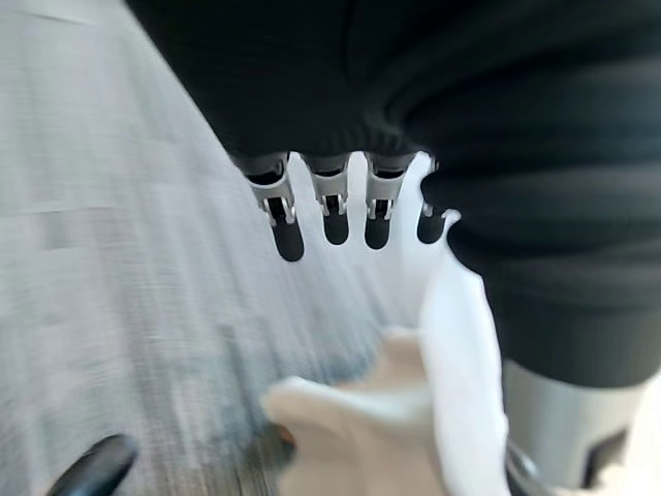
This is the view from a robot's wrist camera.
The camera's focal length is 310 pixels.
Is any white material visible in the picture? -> Yes, there is white material in the lower part of the picture.
Estimate the distance between the camera and the spot at (137, 292). No need to be exact. -> Estimated at 52 cm.
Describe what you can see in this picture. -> A black-covered robot hand with grey and black jointed fingers is seen above a blurry grey floor, with white and beige material below it.
Is the spot at (286, 198) further away from the camera than the spot at (468, 239)? -> yes
What is the depth separation between the spot at (530, 443) and the spot at (158, 454), the farther of the two? No need to be exact. -> 38 cm, approximately.
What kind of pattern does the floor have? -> The floor has a streaky, wood-grain-like pattern in shades of grey.
Which has the lower depth value, the spot at (326, 197) or the point at (460, 352)? -> Looks like the spot at (326, 197).
